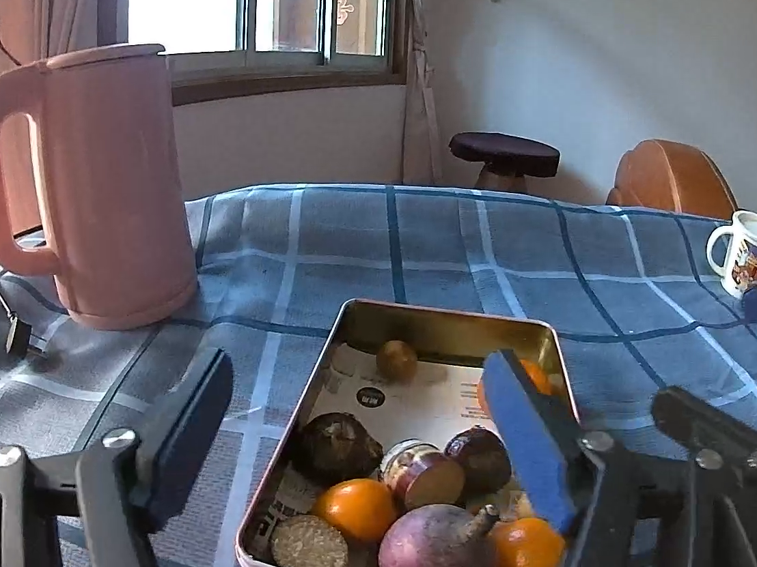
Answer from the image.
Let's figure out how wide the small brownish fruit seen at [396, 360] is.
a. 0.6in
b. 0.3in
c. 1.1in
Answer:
c.
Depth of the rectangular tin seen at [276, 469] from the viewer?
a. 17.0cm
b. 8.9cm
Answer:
a.
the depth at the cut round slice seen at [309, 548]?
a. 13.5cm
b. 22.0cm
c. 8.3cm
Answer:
a.
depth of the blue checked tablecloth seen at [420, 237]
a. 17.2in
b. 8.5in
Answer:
a.
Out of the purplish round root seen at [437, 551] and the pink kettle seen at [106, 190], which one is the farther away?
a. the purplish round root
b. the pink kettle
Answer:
b.
